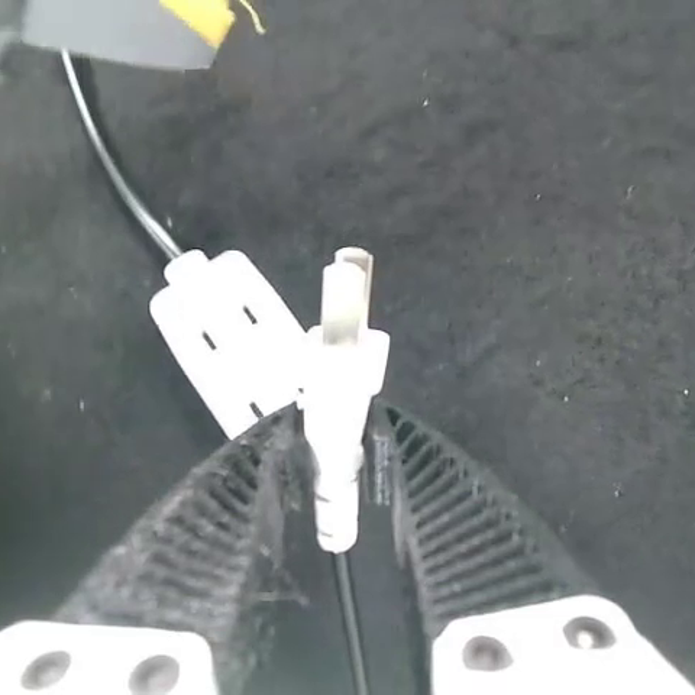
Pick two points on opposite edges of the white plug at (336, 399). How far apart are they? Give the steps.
Real span ~ 1.2 cm
Edges: (302, 395), (370, 404)
Apparent span = sqrt((370 - 302)**2 + (404 - 395)**2) = 69 px
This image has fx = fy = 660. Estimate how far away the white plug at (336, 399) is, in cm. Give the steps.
Depth = focal length * real span / apparent span = 660 * 1.2 / 69 = 11.5 cm
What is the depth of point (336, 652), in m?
0.173
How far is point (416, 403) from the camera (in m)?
0.187
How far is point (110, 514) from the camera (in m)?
0.173
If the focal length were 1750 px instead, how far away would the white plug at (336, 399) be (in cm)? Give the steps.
Depth = focal length * real span / apparent span = 1750 * 1.2 / 69 = 30.4 cm
